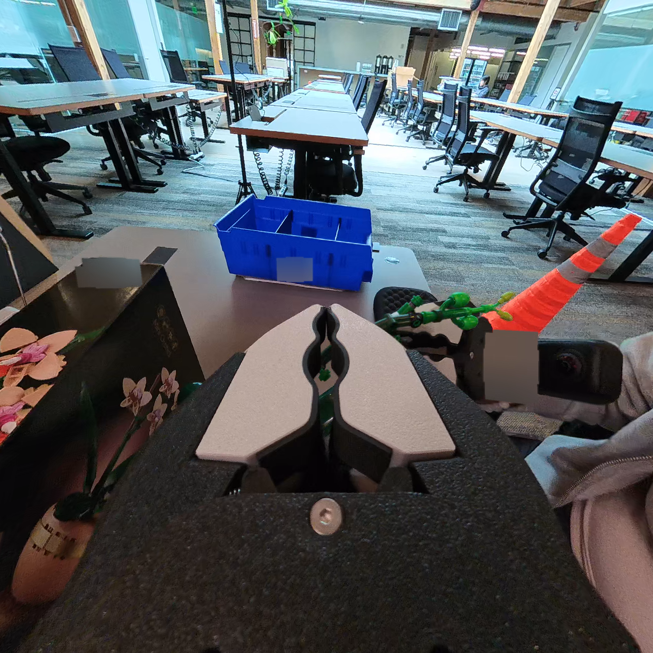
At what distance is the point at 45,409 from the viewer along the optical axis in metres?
0.141

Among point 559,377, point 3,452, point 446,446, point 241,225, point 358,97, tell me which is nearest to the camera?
point 446,446

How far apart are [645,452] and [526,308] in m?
1.268

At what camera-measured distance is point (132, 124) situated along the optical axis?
2.814 meters

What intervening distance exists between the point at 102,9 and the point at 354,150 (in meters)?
5.690

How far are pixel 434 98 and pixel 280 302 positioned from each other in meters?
6.252

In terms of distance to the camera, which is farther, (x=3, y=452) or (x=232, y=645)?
(x=3, y=452)

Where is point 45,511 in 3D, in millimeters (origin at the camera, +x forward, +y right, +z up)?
(143, -147, -96)

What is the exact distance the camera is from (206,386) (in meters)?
0.083

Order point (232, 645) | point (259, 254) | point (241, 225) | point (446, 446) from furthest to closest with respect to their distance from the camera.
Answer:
point (241, 225) → point (259, 254) → point (446, 446) → point (232, 645)

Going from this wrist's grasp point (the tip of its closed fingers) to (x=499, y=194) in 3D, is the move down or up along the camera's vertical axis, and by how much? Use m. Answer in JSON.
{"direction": "up", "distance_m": 1.692}

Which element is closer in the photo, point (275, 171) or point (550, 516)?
point (550, 516)

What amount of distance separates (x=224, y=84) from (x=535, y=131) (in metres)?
4.651

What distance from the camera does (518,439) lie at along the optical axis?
15.46 inches

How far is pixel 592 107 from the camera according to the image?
1906 mm

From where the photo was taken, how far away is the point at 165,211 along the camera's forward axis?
2.385 metres

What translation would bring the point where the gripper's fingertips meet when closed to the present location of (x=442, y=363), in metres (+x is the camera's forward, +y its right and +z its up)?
(0.062, 0.087, -0.037)

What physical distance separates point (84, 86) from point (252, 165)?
1.698 meters

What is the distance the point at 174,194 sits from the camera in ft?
8.840

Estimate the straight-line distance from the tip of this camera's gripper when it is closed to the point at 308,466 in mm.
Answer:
198

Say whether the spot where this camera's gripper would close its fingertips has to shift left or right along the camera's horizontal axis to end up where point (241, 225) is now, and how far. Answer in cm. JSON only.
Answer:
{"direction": "left", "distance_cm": 18.4}

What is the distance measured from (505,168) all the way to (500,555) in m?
5.799

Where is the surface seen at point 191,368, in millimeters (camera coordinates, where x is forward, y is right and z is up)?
(304, -149, -47)

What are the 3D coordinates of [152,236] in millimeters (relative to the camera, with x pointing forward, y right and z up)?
(670, -426, 221)

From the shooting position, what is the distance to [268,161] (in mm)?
3663

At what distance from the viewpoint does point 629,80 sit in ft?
13.939
